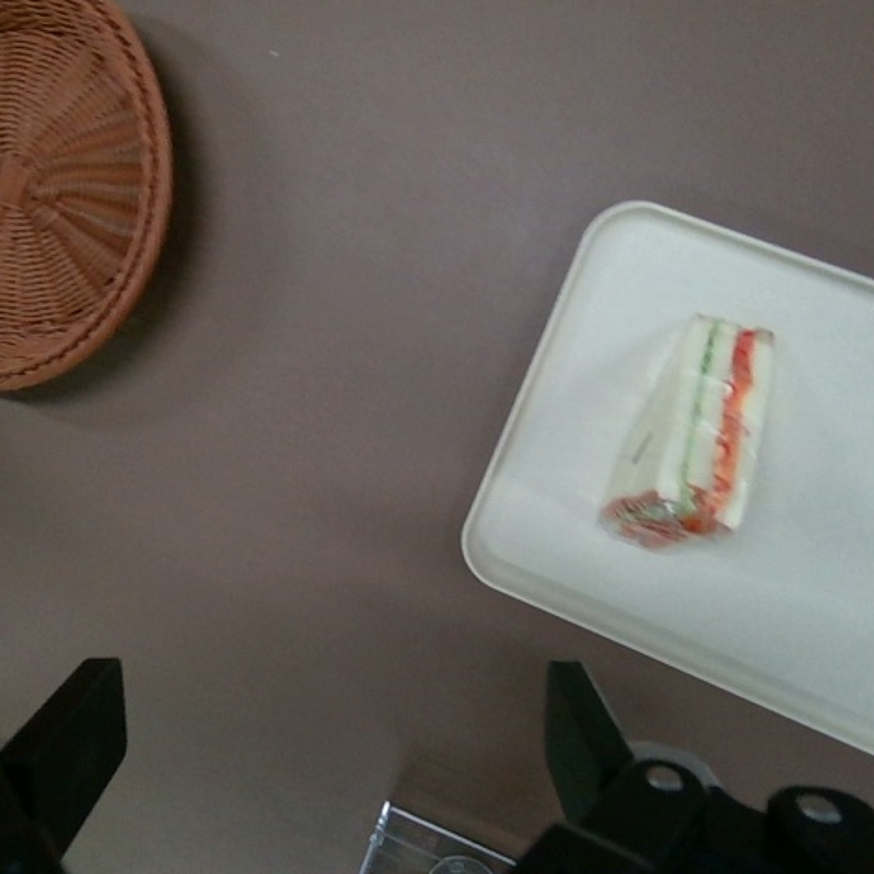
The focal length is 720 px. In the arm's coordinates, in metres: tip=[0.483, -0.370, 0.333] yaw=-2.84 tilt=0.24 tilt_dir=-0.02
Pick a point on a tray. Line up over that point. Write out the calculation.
Tray: pixel (837, 613)
Going straight down, the gripper lands at: (484, 469)
Error right in the image ≈ 0.221 m
Error up in the image ≈ -0.088 m
Image right, in the arm's axes = (cos(yaw), sin(yaw)) = (cos(-2.84), sin(-2.84)) = (-0.955, -0.297)
Image up, in the arm's axes = (-sin(yaw), cos(yaw)) = (0.297, -0.955)
Move = error right × image right + error up × image up = 0.221 × (-0.955, -0.297) + (-0.088) × (0.297, -0.955) = (-0.237, 0.018) m
Target = tip + move = (0.483, -0.370) + (-0.237, 0.018) = (0.246, -0.352) m
Length of the move = √((-0.237)² + 0.018²) = 0.238 m
Lined up to begin with (within 0.02 m)? 0.238 ≥ 0.02, so no
